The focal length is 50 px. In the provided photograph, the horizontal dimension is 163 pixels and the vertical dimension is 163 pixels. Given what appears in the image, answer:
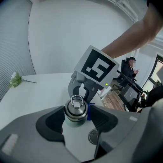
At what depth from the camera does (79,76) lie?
0.362 feet

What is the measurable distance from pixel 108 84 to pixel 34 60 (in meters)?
1.367

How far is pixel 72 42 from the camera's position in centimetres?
89.4

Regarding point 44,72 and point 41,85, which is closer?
point 41,85

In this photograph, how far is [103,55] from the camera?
0.253 feet

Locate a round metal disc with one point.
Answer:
(93, 136)

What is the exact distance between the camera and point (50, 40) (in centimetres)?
69.3

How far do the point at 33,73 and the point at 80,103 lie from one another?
4.300 ft

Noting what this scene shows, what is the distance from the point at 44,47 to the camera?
27.95 inches

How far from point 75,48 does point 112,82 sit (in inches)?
79.68

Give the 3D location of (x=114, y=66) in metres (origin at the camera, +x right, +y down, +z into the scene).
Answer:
(0.064, -0.029, 0.081)

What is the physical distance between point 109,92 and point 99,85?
172.4 centimetres

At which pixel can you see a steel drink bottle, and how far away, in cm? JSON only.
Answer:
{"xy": [76, 109], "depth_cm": 8.9}

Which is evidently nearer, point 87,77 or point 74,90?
point 87,77

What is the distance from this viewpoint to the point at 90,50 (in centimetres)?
7.8

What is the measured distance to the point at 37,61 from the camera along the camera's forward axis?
2.577ft

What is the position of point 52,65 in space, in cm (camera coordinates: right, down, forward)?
(-68.5, -39.2, 99.8)

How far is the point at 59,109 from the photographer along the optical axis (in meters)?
0.067

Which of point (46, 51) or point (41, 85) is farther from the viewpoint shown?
point (46, 51)
